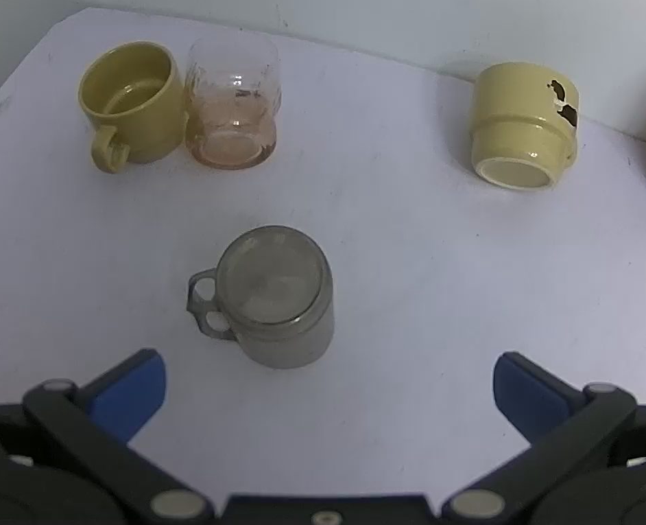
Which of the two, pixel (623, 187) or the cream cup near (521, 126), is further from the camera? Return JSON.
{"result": "pixel (623, 187)"}
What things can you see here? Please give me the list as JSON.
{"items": ["yellow mug", "clear pinkish glass", "pale yellow cup with dark marks", "grey mug", "white surface", "gripper with blue pads"]}
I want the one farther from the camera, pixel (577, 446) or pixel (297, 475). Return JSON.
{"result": "pixel (297, 475)"}
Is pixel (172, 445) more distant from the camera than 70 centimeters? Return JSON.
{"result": false}
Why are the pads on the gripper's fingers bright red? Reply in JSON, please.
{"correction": "The pads on the gripper's fingers are blue, not red."}
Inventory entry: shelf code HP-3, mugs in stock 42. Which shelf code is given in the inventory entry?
The shelf code given is HP-3.
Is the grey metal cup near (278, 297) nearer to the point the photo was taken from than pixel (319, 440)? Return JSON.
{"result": true}
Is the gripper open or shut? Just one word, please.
Open
